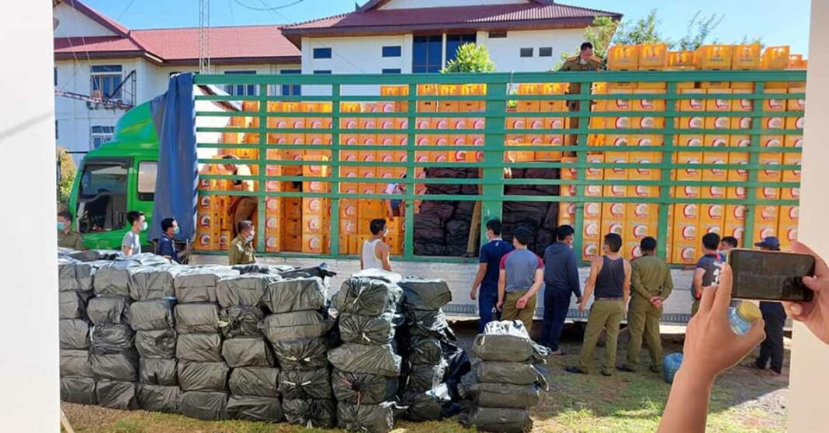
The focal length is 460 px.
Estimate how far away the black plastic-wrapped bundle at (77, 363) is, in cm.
411.3
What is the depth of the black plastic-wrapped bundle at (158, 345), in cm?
399.8
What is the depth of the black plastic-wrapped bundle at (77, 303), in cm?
411.3
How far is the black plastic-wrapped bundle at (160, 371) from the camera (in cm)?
401.6
